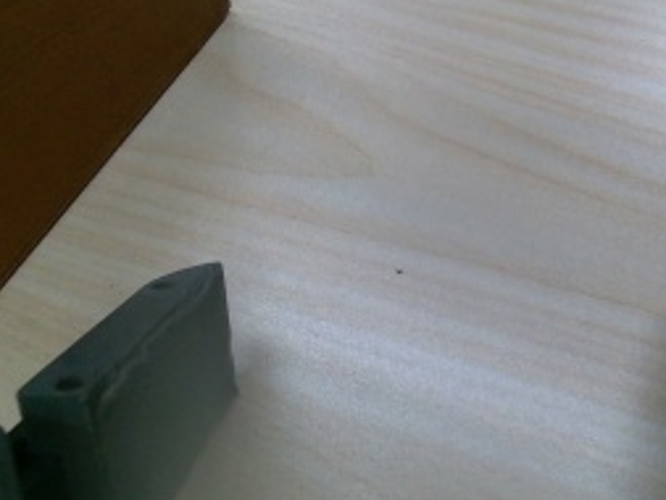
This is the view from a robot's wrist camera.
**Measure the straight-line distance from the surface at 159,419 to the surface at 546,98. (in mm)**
108

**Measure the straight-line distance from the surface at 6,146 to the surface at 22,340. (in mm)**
36

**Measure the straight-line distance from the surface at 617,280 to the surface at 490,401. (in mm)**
36

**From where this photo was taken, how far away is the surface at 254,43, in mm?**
150

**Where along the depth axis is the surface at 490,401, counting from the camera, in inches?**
3.9

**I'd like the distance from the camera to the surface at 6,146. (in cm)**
11.3

